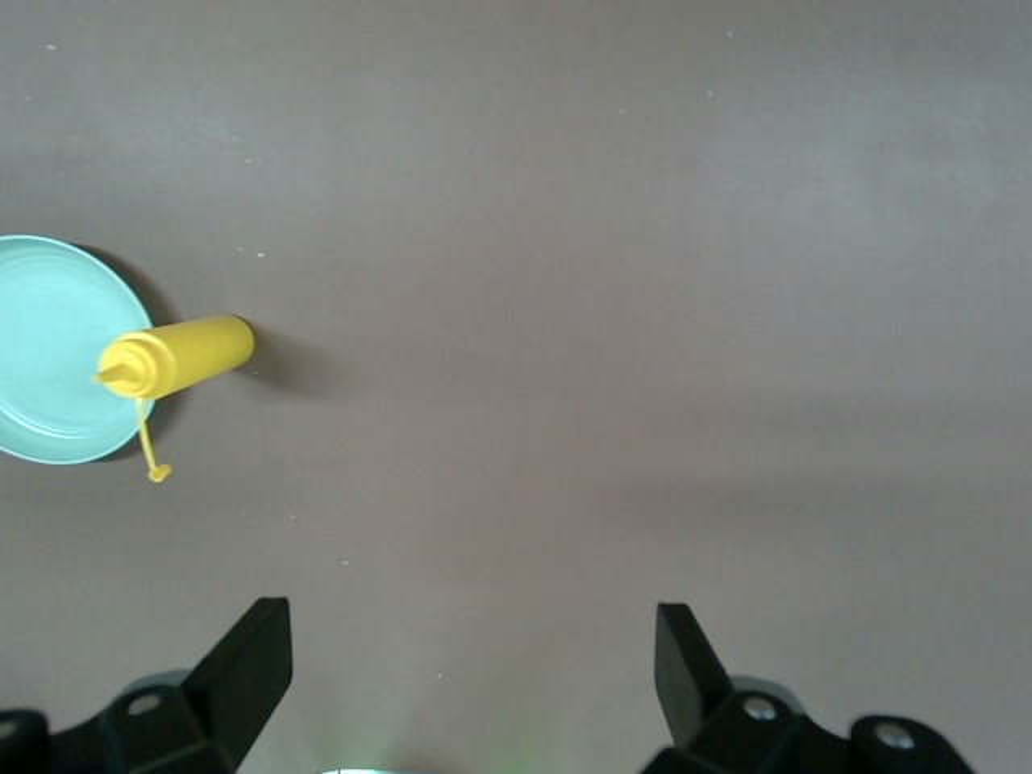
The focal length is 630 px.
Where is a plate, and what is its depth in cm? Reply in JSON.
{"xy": [66, 305], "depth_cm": 54.0}
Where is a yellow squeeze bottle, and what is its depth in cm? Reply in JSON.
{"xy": [149, 363], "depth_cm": 40.7}
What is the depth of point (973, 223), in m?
0.528
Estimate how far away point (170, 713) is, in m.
0.104
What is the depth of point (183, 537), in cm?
59.5
